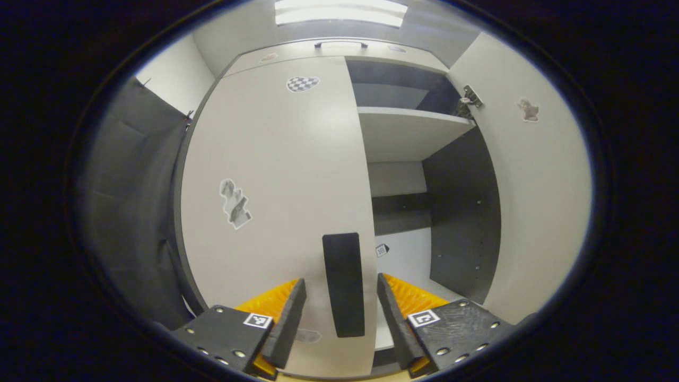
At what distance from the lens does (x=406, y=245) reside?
18.10 inches

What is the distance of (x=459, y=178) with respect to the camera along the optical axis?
1.045 ft

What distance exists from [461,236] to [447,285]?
189 millimetres

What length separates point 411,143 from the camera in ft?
1.10

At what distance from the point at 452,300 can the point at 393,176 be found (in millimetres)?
453

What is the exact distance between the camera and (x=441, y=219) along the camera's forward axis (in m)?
0.41

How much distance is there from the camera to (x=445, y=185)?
0.38 meters

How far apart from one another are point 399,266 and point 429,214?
0.20 m

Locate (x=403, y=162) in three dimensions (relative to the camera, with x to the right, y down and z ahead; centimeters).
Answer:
(19.9, -11.2, 48.4)

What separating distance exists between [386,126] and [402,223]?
32.3cm

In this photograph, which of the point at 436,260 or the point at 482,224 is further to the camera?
the point at 436,260

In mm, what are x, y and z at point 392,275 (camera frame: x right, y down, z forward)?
(166, 284, 449)

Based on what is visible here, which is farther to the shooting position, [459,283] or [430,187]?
[430,187]

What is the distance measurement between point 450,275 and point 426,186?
0.31 metres

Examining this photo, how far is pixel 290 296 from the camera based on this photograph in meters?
0.10

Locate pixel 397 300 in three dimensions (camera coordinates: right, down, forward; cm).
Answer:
(3.9, 8.1, 8.9)

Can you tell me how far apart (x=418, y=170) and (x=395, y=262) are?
0.33m

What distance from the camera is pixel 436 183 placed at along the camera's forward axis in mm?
419

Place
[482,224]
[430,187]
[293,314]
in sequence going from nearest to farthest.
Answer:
1. [293,314]
2. [482,224]
3. [430,187]

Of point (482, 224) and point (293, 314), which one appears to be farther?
point (482, 224)

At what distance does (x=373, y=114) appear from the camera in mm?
228

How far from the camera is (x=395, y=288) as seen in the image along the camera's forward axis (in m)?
0.11

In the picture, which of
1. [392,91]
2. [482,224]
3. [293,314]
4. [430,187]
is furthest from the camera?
[430,187]
